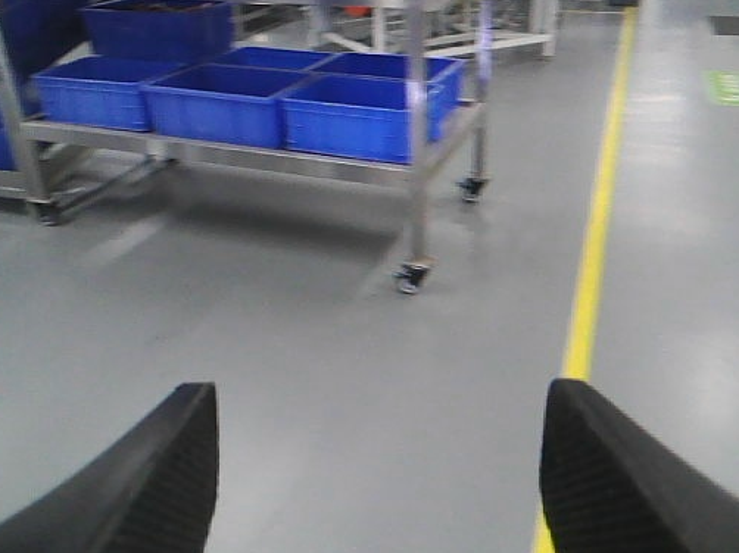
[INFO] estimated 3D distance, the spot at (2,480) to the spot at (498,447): 3.4 ft.
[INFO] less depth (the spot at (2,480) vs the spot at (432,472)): The spot at (432,472).
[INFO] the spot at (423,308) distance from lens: 6.0 ft.
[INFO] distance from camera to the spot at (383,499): 4.2 ft.
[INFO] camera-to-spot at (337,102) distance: 6.5 ft.
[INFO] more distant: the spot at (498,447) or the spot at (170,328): The spot at (170,328).
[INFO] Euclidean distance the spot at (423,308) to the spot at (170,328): 2.0 ft.
